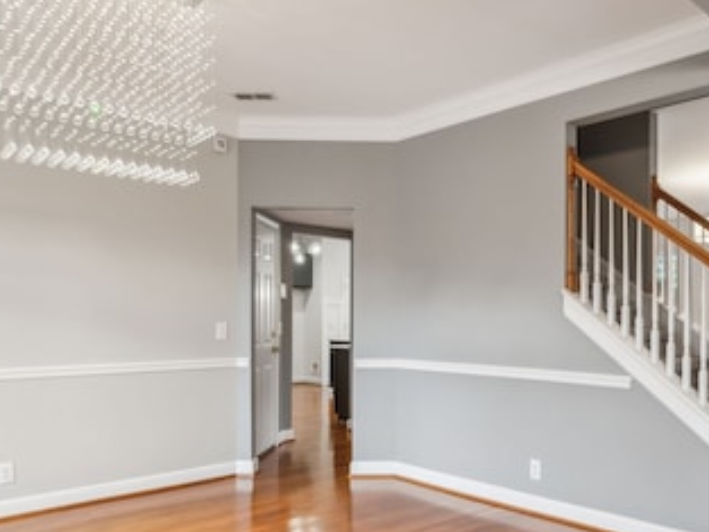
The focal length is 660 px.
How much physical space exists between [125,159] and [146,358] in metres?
1.36

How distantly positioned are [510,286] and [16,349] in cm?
305

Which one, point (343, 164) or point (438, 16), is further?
point (343, 164)

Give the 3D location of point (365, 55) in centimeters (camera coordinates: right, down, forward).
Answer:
(10, -119, 396)

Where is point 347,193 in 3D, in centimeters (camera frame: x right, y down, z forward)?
(-1, -54, 520)

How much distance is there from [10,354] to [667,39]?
13.7ft

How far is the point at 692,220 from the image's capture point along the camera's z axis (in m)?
4.15

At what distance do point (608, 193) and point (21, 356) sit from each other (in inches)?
144

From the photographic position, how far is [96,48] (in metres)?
3.82

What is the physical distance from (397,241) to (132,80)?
6.50ft

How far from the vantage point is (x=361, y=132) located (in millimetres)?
5189

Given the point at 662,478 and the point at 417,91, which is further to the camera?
the point at 417,91

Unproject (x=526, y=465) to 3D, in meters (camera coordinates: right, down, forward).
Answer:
(1.10, 1.27, 3.96)

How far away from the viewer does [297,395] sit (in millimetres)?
10713

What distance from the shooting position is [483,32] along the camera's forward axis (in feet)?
11.6

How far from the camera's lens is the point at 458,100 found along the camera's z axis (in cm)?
455

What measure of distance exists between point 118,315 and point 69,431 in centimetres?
80

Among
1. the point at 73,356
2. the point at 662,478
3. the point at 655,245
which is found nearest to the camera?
the point at 662,478

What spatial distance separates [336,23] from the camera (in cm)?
358

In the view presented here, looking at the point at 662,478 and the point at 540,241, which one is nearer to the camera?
the point at 662,478

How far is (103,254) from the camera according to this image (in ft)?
15.6

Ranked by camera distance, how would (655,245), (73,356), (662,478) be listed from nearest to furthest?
(662,478)
(655,245)
(73,356)

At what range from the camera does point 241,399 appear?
5.21 meters
